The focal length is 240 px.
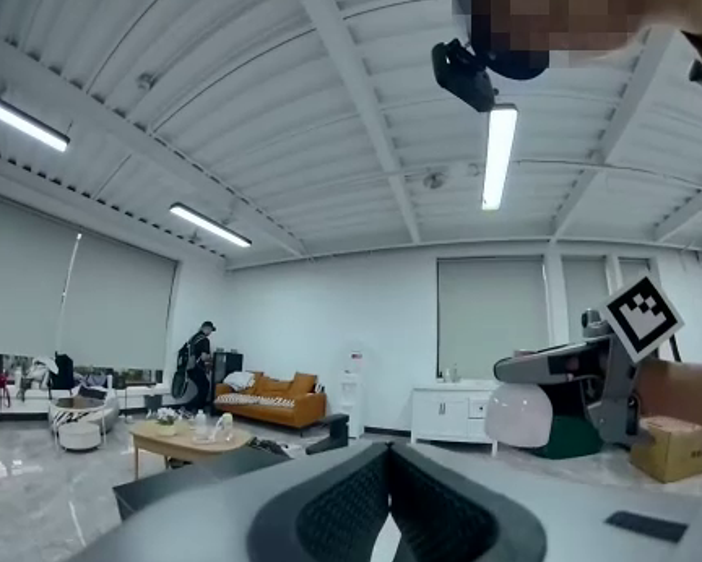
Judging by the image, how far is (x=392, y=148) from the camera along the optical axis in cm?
199.5

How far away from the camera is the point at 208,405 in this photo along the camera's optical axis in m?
3.500

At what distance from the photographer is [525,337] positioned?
8.939 feet

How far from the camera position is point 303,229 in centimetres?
361.5

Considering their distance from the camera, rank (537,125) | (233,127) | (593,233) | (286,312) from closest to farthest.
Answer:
1. (537,125)
2. (233,127)
3. (593,233)
4. (286,312)

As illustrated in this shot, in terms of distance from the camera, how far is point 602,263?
8.321 ft

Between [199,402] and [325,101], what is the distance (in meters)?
4.413

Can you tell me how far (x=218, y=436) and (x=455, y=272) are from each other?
3.337 metres

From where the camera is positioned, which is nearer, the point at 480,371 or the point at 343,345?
the point at 480,371

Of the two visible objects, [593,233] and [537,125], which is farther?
[593,233]

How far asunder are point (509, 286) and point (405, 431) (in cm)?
249.2

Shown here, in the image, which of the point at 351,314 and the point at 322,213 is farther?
the point at 351,314

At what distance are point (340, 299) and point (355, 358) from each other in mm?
993

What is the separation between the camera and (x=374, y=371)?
10.646 ft

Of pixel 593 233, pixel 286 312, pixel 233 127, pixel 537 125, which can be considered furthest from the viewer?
pixel 286 312

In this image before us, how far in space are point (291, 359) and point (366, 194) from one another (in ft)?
8.858

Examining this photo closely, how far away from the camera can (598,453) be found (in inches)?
55.64

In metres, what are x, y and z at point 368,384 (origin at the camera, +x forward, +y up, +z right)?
(3.220, -1.443, 0.220)

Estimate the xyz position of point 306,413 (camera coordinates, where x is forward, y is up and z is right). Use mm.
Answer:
(2982, -1753, -642)

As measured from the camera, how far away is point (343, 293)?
377.9cm

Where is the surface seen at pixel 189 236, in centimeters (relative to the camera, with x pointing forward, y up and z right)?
(387.5, 81.5, -270.7)

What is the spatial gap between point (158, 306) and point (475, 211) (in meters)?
4.941

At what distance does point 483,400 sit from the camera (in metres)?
2.200
